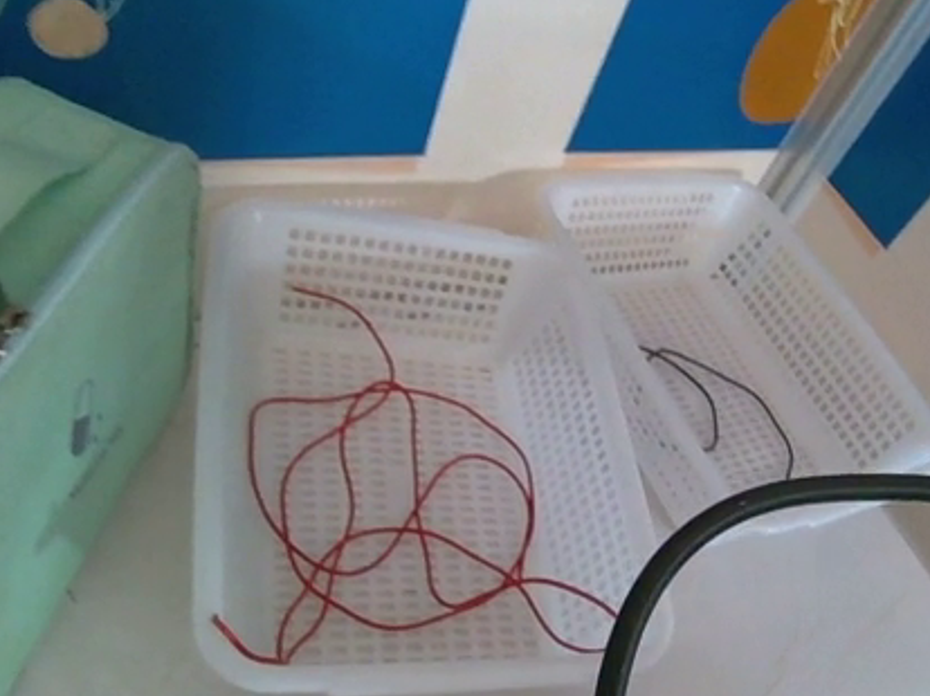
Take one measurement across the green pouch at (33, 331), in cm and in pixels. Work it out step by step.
Actual size ≈ 28.1 cm
Opposite edges: (33, 88), (33, 649)
Size in pixels = 649 - 88 = 561 px
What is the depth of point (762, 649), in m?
0.671
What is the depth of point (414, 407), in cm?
66.7
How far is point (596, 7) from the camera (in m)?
0.610
